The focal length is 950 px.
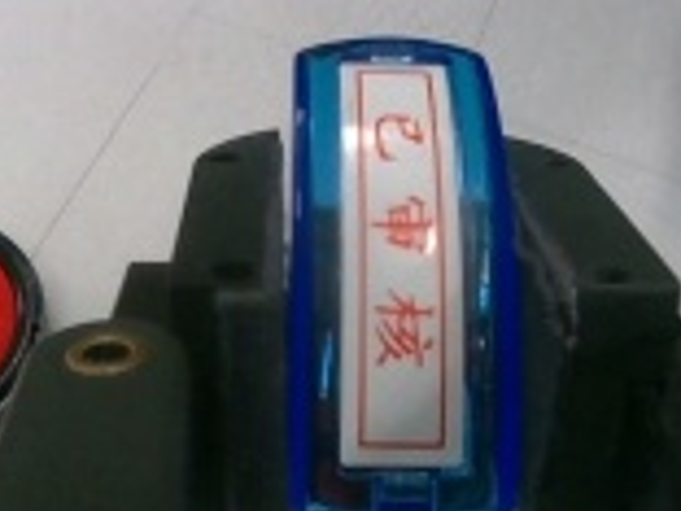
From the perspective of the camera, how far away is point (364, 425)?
3.69 inches

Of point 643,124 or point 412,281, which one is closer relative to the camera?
point 412,281

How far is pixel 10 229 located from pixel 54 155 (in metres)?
0.029

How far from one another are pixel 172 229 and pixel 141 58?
68 mm

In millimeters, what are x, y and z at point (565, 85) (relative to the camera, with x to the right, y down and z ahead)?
(74, -56, 320)

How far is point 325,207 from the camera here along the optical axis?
0.322 feet

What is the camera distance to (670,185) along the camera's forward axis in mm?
301

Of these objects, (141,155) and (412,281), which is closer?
(412,281)

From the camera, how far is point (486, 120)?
0.339 ft

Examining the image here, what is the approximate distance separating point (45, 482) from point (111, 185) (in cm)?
21.4

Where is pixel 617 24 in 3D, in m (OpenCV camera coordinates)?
(0.098, -0.082, 0.343)

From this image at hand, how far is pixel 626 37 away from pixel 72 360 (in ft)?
0.989

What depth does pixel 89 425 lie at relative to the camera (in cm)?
7.0

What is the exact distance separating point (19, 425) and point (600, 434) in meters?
0.052

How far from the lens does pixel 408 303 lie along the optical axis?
0.096m

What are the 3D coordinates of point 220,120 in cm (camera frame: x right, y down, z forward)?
(-3.7, -4.1, 29.0)

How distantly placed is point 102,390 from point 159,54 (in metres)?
0.244

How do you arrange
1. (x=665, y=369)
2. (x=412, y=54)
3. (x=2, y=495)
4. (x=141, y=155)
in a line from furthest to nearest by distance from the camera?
(x=141, y=155)
(x=412, y=54)
(x=665, y=369)
(x=2, y=495)

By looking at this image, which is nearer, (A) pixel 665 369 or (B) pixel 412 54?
(A) pixel 665 369

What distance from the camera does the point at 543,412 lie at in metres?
0.091

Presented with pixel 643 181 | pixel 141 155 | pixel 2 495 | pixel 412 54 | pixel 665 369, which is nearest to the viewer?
pixel 2 495

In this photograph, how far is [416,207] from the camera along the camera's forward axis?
9.8 centimetres

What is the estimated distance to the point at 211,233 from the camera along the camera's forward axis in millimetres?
94
